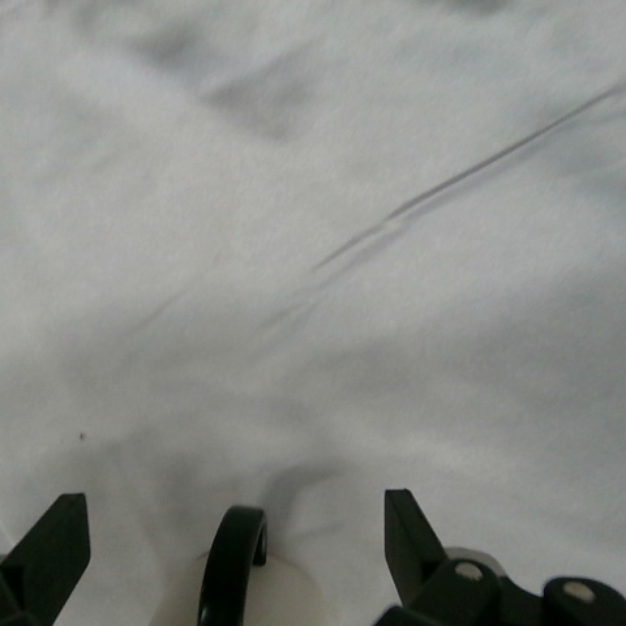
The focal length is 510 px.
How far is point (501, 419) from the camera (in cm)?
22.0
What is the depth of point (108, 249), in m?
0.23
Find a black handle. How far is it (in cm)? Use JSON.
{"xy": [234, 560], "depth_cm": 17.4}
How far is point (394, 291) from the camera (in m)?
0.22
